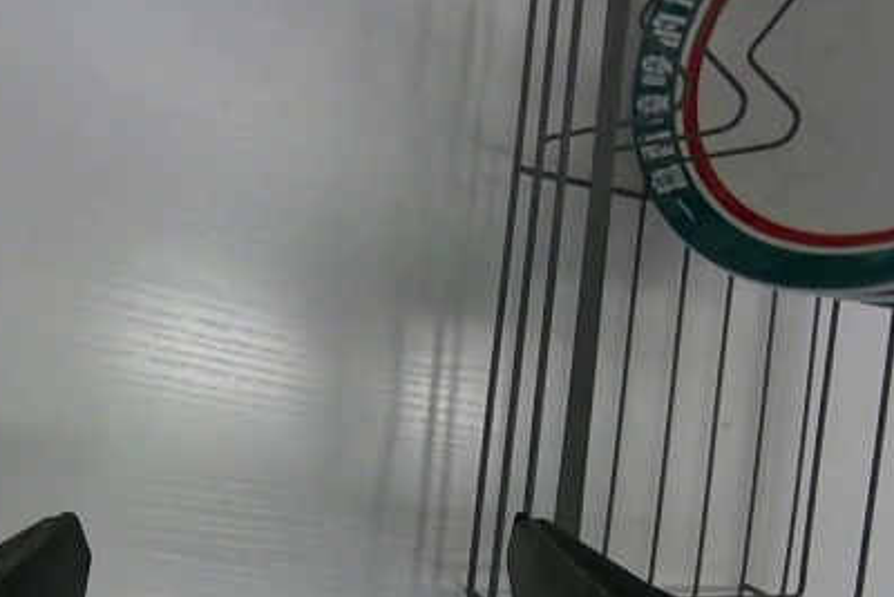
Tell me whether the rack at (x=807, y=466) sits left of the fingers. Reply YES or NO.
NO
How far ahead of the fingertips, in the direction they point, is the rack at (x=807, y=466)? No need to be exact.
8 in
